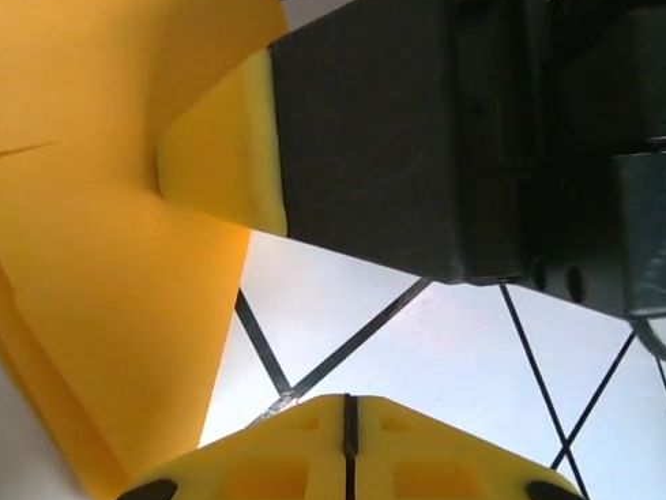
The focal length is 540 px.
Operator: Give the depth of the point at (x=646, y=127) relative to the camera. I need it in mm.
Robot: 73 millimetres
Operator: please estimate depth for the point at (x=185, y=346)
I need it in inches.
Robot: 5.0 inches
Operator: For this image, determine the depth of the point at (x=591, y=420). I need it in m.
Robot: 0.240 metres
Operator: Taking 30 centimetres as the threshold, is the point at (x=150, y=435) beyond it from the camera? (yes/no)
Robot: No
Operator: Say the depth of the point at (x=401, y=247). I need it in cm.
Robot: 9.7 centimetres
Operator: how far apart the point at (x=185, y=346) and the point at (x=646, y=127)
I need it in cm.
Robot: 10.3 centimetres
